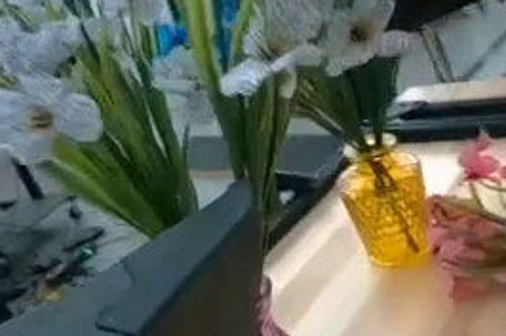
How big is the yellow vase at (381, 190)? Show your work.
Physical size ≈ 10.0 cm
Edge pixels: (376, 148), (391, 267)
Apparent size = √((391 - 376)² + (267 - 148)²) = 120 px
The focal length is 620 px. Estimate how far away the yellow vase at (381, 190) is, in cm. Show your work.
Distance = focal length · physical size / apparent size = 620 · 10.0 / 120 = 51.7 cm
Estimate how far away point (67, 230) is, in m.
3.152
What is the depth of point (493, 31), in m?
3.742
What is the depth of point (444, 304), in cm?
44.6
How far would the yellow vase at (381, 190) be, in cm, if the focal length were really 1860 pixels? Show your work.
Distance = focal length · physical size / apparent size = 1860 · 10.0 / 120 = 155.0 cm
